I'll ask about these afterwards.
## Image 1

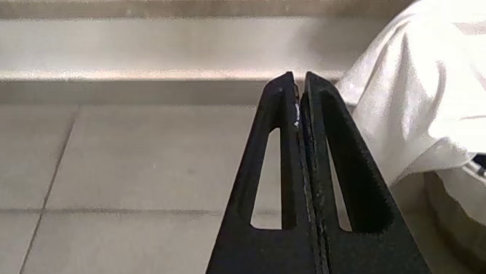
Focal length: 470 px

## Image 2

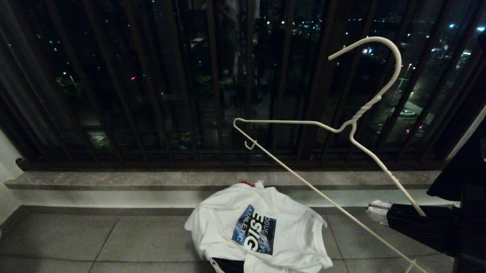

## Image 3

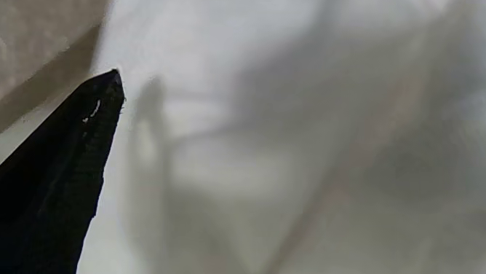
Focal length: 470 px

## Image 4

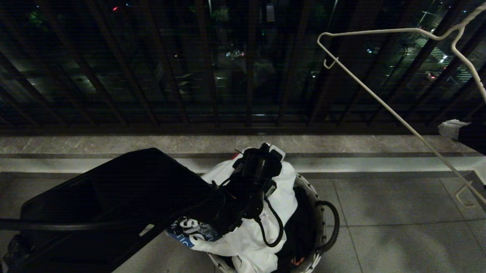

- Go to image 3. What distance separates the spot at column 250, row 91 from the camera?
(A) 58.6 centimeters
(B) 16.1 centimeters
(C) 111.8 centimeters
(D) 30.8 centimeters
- B
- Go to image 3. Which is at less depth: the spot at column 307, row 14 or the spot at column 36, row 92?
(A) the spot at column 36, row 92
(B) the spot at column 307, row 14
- B
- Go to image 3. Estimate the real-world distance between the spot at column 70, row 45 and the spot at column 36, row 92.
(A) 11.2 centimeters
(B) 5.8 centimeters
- B
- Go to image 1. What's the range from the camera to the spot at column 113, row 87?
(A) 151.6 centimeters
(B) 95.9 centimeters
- B
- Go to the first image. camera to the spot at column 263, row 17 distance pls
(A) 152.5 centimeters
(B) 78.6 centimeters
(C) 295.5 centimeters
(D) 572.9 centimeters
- B
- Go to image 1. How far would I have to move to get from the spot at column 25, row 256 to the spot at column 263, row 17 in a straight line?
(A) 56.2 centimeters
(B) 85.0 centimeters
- A
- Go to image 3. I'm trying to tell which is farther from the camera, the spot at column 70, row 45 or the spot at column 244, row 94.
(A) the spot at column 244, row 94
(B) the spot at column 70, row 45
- B
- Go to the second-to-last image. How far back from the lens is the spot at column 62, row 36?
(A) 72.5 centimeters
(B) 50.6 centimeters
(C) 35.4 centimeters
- C
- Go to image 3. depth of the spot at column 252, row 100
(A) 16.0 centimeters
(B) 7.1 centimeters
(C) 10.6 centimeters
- A
